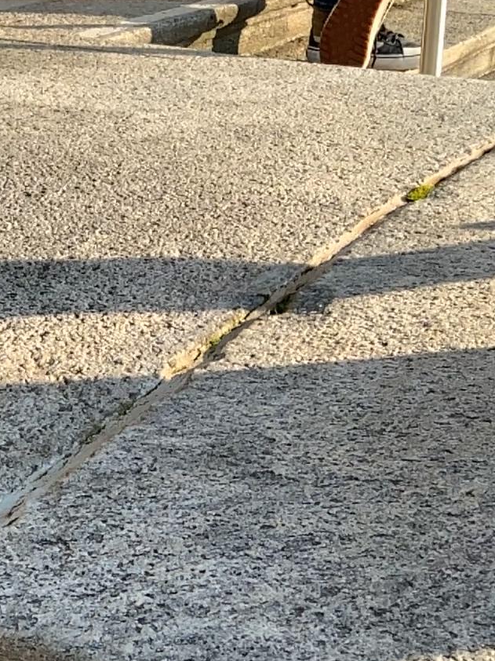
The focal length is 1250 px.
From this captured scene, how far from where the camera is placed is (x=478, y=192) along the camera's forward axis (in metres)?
1.31

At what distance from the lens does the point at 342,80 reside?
1.85 m

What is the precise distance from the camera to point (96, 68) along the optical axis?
6.32ft

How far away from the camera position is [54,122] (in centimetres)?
157

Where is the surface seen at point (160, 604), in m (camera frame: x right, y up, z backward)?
(-0.05, -0.14, -0.65)

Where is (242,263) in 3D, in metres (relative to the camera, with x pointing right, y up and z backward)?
(0.00, 0.06, -1.10)

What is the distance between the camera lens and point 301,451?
803 mm

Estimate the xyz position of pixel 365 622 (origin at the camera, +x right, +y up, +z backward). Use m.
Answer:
(0.06, -0.15, -0.64)

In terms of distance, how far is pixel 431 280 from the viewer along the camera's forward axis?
3.49 ft

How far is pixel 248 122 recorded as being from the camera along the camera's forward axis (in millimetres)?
1587

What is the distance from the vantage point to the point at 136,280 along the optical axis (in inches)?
42.1

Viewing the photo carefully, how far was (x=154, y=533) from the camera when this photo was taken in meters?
0.71
